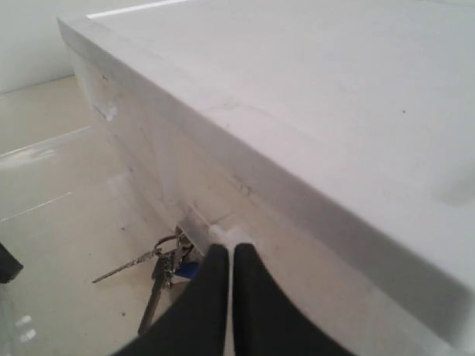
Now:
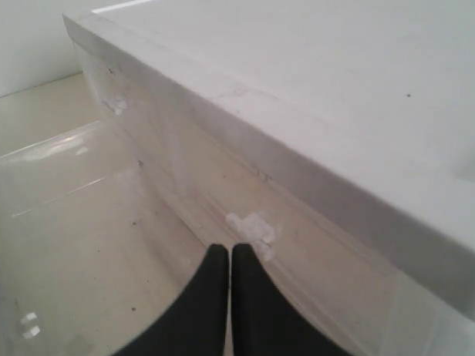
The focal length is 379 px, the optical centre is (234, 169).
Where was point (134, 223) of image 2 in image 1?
[123, 229]
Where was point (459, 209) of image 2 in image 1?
[439, 233]
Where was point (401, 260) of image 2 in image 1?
[382, 282]
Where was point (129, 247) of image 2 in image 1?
[117, 253]
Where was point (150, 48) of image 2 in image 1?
[144, 57]
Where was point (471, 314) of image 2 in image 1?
[448, 337]
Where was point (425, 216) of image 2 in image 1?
[405, 239]
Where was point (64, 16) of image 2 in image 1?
[59, 20]
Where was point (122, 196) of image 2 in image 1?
[112, 201]
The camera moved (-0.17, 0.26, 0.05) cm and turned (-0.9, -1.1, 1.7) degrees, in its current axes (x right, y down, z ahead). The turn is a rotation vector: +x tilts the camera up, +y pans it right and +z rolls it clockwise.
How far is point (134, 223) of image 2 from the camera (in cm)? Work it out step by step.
Match in image 1: (123, 229)
Lens distortion: small
Corrected for the turn = (123, 229) rotated by (0.9, 1.1, -1.7) degrees = (133, 226)
Parallax in y = 226 - 223 = 3 px, too small to triangulate
Depth ≈ 42.1 cm
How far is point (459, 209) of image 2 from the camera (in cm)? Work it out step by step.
Match in image 1: (439, 233)
Lens distortion: small
Corrected for the turn = (439, 233) rotated by (0.9, 1.1, -1.7) degrees = (450, 221)
Parallax in y = 221 - 209 = 12 px
Pixels from centre = 221 - 169 = 52 px
Depth = (focal length · move down - pixels from centre · move ahead) / parallax = (379 · 0.26 - 52 · 0.05) / 12 = (98.54 - 2.6) / 12 = 95.94 / 12 = 8.0 cm
